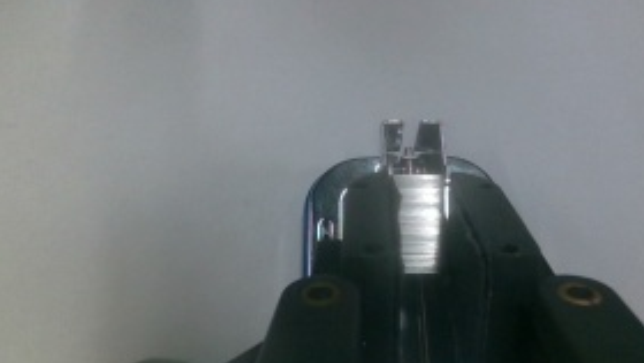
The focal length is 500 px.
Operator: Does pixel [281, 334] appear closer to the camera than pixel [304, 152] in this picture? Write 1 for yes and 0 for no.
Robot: 1
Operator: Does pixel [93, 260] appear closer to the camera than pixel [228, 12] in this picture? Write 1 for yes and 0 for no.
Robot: 1
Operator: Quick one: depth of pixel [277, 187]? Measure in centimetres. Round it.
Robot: ~16 cm.
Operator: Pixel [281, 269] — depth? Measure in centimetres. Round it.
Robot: ~15 cm.
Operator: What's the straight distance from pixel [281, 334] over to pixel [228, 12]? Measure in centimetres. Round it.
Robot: ~16 cm.
